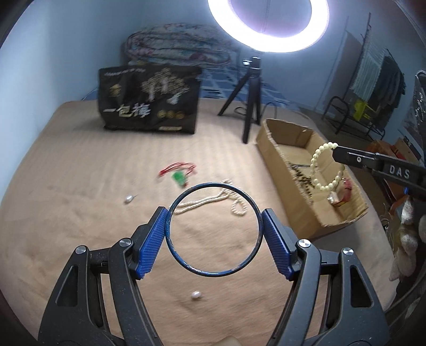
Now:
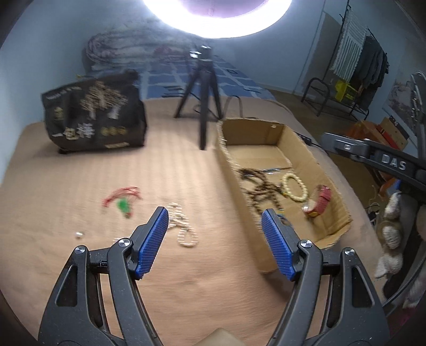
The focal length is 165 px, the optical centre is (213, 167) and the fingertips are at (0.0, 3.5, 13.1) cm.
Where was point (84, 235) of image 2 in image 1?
[133, 200]
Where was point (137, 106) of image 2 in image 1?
[195, 97]
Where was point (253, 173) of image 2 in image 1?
[289, 165]
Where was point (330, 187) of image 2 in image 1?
[350, 181]
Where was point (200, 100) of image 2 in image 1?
[245, 102]
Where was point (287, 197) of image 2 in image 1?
[315, 188]
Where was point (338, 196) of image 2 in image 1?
[356, 188]
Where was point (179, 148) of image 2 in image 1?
[225, 139]
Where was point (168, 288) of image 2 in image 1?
[220, 251]
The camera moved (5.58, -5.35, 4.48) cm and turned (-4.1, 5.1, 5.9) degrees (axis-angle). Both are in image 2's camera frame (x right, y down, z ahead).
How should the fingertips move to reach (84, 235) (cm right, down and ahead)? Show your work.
In image 1: (133, 200)
Lens distortion: too large to triangulate
Depth: about 16.8 cm
Right of the camera: about -18.8 cm
Down from the camera: about 9.9 cm
Offset = (right, down, depth) - fingertips = (-18.8, 9.9, 16.8) - (0.0, 3.5, 13.1) = (-18.8, 6.4, 3.7) cm
If I closed now, would that point be between the fingertips? no
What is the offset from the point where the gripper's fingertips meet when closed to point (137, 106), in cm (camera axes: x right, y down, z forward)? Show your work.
In image 1: (195, 97)
Lens distortion: too large to triangulate
Depth: about 24.7 cm
Right of the camera: about -13.1 cm
Down from the camera: about -10.5 cm
Offset = (right, down, depth) - fingertips = (-13.1, -10.5, 24.7) - (0.0, 3.5, 13.1) = (-13.1, -14.0, 11.6) cm
If I closed now, would that point be between the fingertips? no
